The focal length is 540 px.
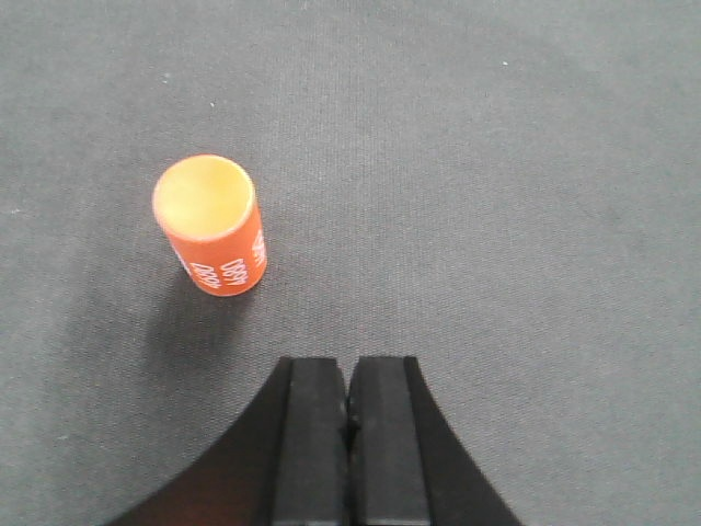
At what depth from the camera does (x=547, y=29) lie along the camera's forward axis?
398 mm

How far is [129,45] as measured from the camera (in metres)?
0.374

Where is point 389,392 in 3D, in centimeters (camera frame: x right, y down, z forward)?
(1.0, 2.8, 10.0)

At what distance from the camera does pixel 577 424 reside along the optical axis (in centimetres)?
28.8

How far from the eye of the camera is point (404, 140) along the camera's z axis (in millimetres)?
353

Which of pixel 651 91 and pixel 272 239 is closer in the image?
pixel 272 239

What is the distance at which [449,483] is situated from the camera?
0.255 feet

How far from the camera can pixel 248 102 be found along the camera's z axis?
1.174 ft

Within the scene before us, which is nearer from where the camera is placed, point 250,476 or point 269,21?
point 250,476

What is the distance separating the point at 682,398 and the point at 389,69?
0.873 feet

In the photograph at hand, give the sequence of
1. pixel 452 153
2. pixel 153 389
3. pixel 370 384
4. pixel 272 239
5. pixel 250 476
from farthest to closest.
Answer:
pixel 452 153 → pixel 272 239 → pixel 153 389 → pixel 370 384 → pixel 250 476

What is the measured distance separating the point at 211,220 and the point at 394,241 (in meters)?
0.120

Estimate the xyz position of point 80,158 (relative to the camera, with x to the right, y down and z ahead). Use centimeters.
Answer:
(-16.0, -5.0, 34.0)

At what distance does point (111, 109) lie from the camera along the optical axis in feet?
1.162

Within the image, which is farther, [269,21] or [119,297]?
[269,21]

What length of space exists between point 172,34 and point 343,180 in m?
0.163

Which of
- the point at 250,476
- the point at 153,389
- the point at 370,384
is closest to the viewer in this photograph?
the point at 250,476

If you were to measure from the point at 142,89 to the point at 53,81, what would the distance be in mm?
60

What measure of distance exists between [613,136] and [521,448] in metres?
0.213

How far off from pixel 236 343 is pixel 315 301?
49mm

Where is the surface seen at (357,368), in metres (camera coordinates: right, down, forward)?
(0.004, 0.026, 0.110)

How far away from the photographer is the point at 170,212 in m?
0.246

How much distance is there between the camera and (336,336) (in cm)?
29.7
